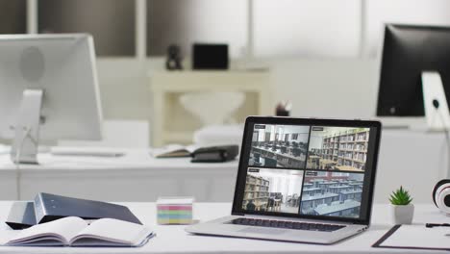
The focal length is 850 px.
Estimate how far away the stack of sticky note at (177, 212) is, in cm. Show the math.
Endpoints: (156, 211), (192, 211)
Actual size ~ 9.2 cm
Size in pixels = 192 - 156 = 36 px
Depth = focal length * actual size / size in pixels = 850 * 9.2 / 36 = 217.2 cm
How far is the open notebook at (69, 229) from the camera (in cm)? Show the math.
Endpoints: (17, 232), (153, 234)
Actual size ~ 29.6 cm
Size in pixels = sqrt((153 - 17)**2 + (234 - 232)**2) = 136 px
Depth = focal length * actual size / size in pixels = 850 * 29.6 / 136 = 185.0 cm
